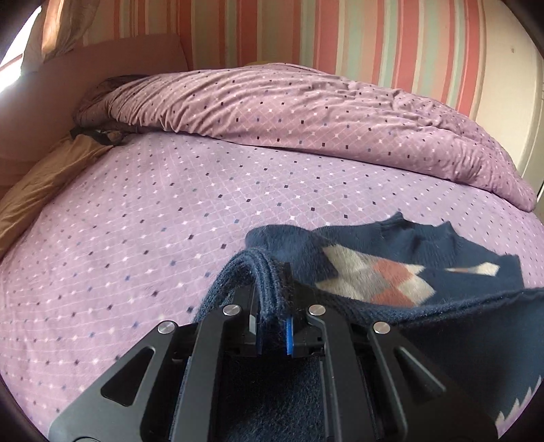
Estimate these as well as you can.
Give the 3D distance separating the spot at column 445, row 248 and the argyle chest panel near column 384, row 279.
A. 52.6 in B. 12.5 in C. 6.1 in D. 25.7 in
C
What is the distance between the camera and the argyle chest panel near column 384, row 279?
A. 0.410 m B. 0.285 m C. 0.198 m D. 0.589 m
C
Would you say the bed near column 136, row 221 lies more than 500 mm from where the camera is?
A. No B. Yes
A
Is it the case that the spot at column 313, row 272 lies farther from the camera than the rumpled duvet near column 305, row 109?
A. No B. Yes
A
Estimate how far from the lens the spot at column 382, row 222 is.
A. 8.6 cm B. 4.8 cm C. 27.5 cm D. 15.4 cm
C
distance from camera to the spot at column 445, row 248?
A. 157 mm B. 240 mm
B
